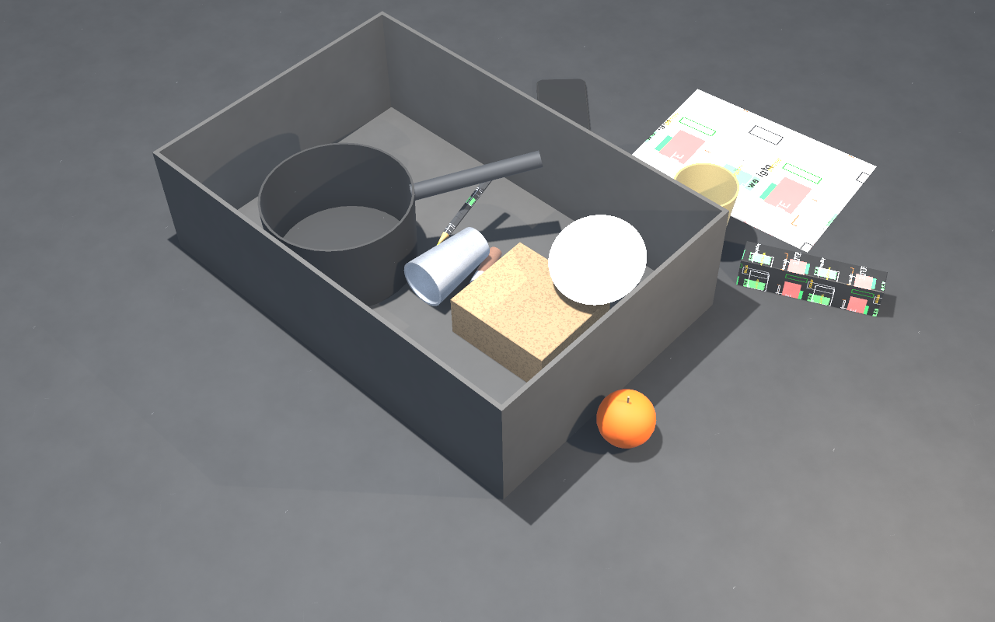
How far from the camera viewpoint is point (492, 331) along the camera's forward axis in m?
1.505

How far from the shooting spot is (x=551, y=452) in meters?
1.452

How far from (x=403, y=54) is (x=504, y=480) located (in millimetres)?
686

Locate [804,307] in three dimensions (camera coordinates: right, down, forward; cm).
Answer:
(39.6, -0.5, 160.0)

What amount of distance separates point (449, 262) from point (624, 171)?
0.250 m

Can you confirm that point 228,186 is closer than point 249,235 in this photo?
No

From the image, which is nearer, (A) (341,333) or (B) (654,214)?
(A) (341,333)

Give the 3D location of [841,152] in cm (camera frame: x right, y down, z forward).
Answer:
(49.8, -22.9, 179.2)

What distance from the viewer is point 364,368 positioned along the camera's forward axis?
1479mm

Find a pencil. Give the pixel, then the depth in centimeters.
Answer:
[463,211], 162.2 centimeters

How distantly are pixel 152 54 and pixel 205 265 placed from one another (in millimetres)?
489

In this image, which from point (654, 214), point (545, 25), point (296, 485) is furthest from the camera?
point (545, 25)

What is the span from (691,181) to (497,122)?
278mm

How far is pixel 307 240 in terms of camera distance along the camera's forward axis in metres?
1.682

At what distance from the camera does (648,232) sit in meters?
1.602

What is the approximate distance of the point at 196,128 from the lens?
5.212ft

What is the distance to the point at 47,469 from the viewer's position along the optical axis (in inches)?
57.16

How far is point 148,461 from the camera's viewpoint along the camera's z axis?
1.457 meters
